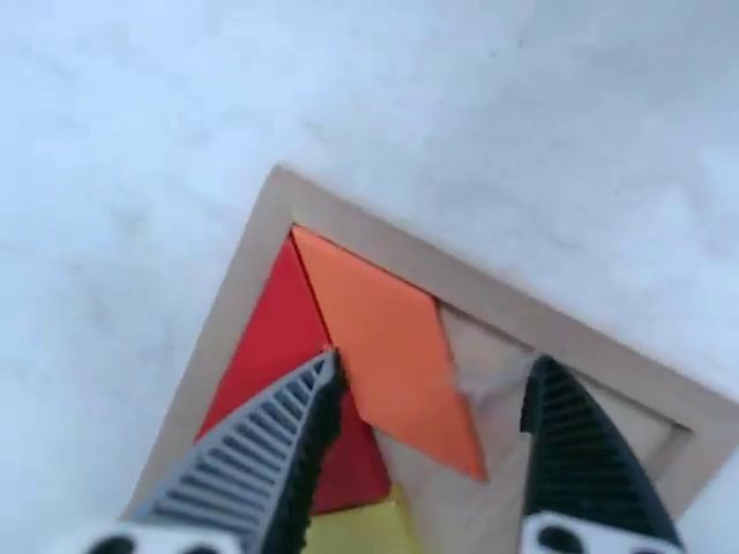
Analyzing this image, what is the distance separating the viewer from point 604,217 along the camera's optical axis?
4.36 inches

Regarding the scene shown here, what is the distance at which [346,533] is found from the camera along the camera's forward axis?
0.131 metres

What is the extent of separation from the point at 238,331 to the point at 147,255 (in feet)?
0.095

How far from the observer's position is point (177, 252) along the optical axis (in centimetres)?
12.4

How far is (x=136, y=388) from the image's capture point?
13.5 cm

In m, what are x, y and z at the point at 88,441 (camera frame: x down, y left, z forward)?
(0.044, 0.076, 0.141)

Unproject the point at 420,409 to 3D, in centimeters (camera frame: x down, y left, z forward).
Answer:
(3.1, -1.2, 12.2)

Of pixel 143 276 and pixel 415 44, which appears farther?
pixel 143 276

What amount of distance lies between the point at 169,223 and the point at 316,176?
37mm

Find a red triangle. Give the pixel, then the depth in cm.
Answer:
(271, 335), 11.8 cm

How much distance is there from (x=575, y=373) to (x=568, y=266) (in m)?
0.025

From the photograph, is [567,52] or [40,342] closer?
[567,52]

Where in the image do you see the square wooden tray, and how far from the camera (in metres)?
[484, 296], 0.116 metres

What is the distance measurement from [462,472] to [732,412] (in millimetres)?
63

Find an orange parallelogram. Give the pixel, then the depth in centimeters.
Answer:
(394, 346), 11.8 centimeters

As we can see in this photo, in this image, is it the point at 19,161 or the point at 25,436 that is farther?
the point at 25,436

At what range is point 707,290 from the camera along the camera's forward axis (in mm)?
113

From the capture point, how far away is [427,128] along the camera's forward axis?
110mm

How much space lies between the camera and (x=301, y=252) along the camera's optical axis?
114mm

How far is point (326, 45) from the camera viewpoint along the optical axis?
0.108 m
